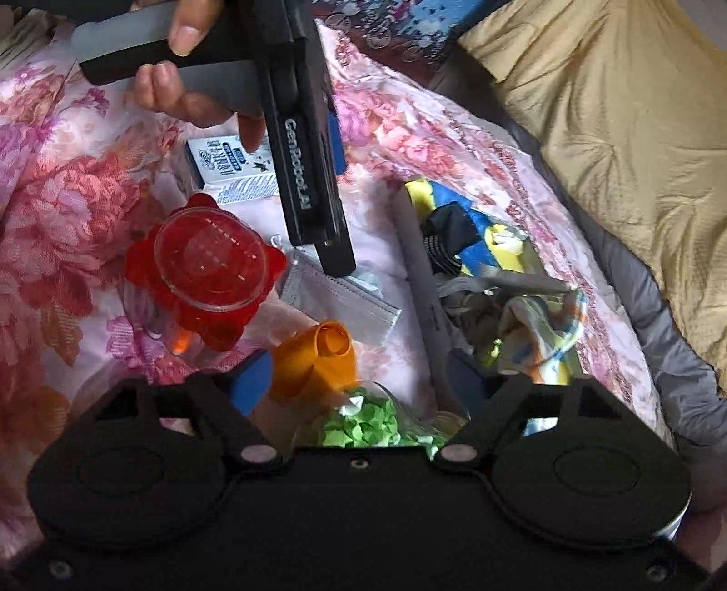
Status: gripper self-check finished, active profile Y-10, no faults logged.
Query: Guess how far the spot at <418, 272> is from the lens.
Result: 12.2 inches
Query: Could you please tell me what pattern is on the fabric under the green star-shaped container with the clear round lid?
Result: Floral, but the container is red.
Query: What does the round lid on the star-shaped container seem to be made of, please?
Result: Clear plastic
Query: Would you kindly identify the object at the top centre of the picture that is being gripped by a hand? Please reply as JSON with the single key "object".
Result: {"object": "black and grey handheld device"}
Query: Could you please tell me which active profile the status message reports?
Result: Y-10
